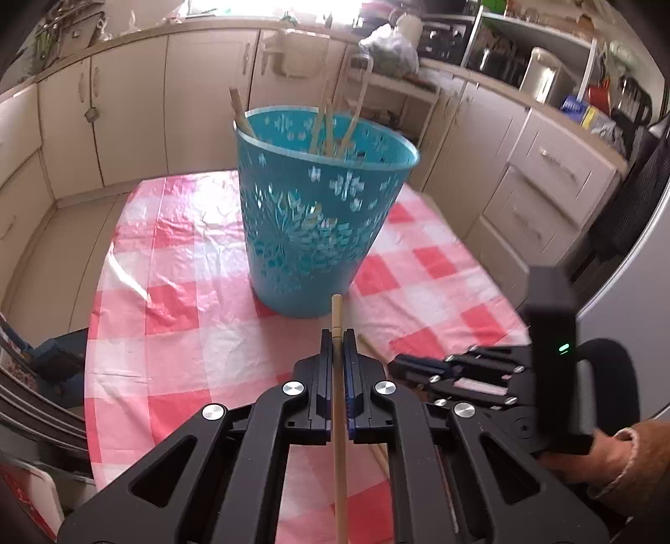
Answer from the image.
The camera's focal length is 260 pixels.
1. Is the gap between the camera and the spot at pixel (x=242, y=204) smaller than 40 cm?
yes
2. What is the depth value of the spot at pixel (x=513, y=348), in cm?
about 17.4 cm
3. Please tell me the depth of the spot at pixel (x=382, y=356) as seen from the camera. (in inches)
about 8.9 in
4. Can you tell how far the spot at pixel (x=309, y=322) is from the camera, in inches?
about 9.3 in
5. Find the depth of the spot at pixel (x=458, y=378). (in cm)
about 17.9 cm
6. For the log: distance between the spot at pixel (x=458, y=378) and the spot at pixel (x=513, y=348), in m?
about 0.056 m
